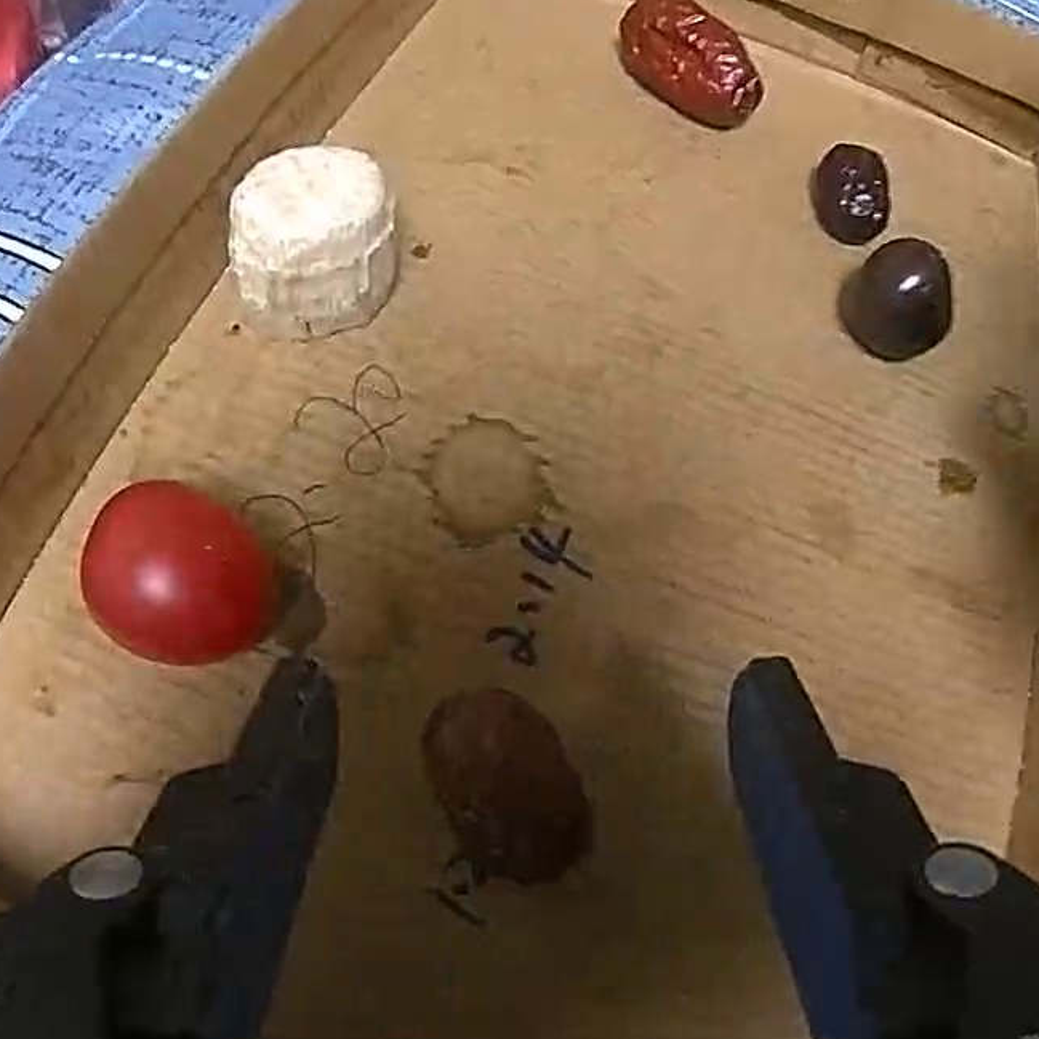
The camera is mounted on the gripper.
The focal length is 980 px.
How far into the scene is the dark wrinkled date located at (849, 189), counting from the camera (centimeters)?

22.8 cm

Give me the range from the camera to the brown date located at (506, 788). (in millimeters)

140 mm

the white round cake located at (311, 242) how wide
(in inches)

1.3 in

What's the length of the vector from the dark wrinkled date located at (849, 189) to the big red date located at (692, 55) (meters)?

0.055 m

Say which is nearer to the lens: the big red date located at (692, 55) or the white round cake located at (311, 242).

The white round cake

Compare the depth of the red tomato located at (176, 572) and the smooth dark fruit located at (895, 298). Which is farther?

The smooth dark fruit

